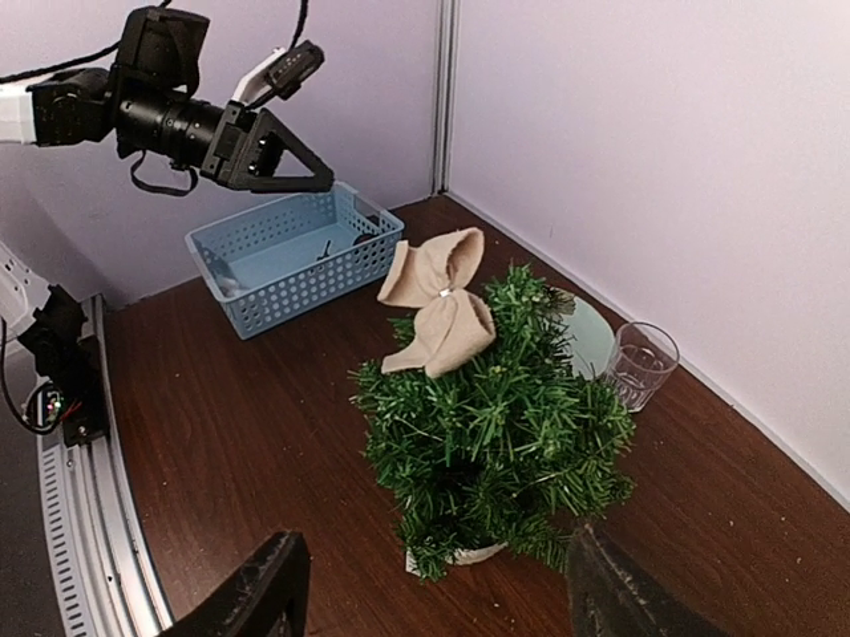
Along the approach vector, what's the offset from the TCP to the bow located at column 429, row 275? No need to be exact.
Roughly 19 cm ahead of the tips.
